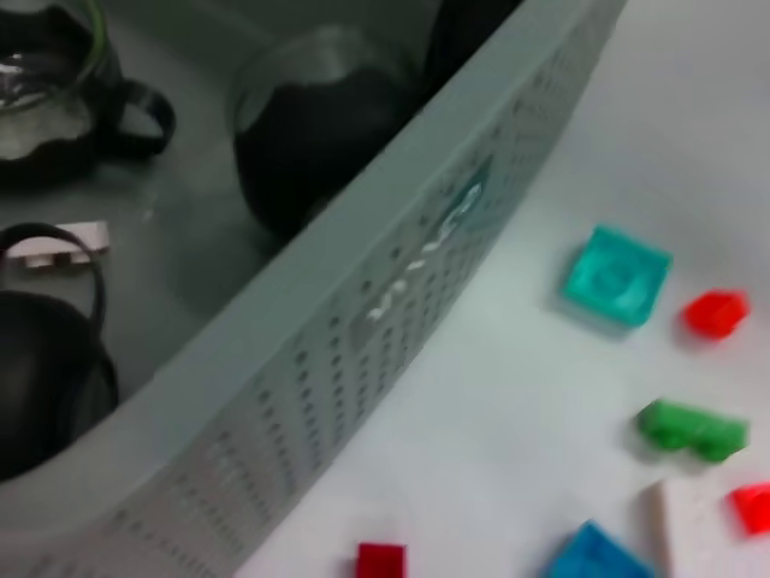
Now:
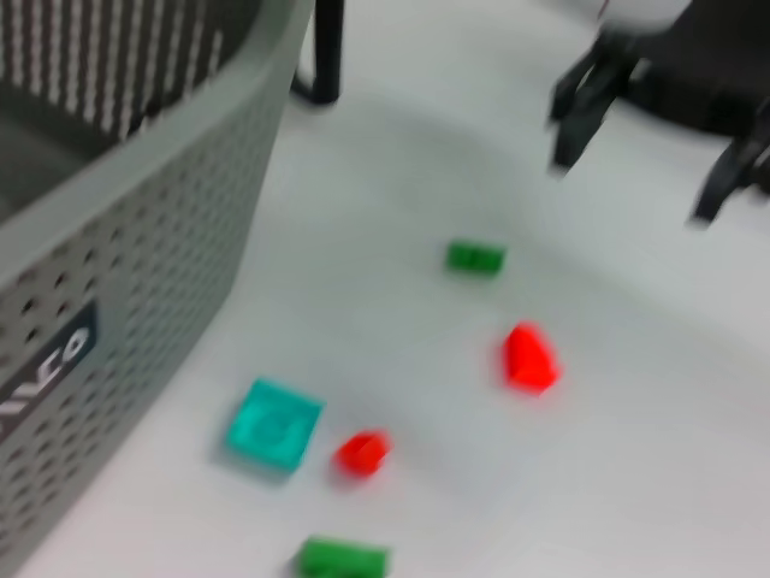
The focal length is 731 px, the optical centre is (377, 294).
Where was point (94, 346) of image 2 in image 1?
[480, 199]
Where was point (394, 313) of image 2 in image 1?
[751, 151]
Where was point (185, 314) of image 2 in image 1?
[538, 156]
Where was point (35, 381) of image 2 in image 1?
[438, 236]
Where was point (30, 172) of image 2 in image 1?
out of view
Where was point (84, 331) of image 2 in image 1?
[478, 186]
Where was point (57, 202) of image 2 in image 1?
[505, 50]
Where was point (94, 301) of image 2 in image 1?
[491, 155]
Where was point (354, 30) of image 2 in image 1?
out of view
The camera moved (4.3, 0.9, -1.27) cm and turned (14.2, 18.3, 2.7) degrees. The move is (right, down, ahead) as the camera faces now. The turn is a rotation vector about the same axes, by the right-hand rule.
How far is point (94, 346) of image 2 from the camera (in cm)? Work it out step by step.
Match in image 1: (480, 199)
Lens distortion: small
Without the rotation = (480, 199) rotated by (-14.2, -18.3, -2.7) degrees = (243, 383)
Shift in x = 243 - 94 = 149 px
Pixels from centre = 243 - 377 = -134 px
Depth = (focal length · move right - pixels from centre · move ahead) / shift = (731 · 4.3 - (-134) · (-1.27)) / 149 = (3143.3 - 170.18) / 149 = 2973.12 / 149 = 20.0 cm
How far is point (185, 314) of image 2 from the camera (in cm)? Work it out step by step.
Match in image 1: (538, 156)
Lens distortion: small
Without the rotation = (538, 156) rotated by (-14.2, -18.3, -2.7) degrees = (298, 339)
Shift in x = 298 - 185 = 113 px
Pixels from centre = 298 - 377 = -79 px
Depth = (focal length · move right - pixels from centre · move ahead) / shift = (731 · 4.3 - (-79) · (-1.27)) / 113 = (3143.3 - 100.33) / 113 = 3042.97 / 113 = 26.9 cm
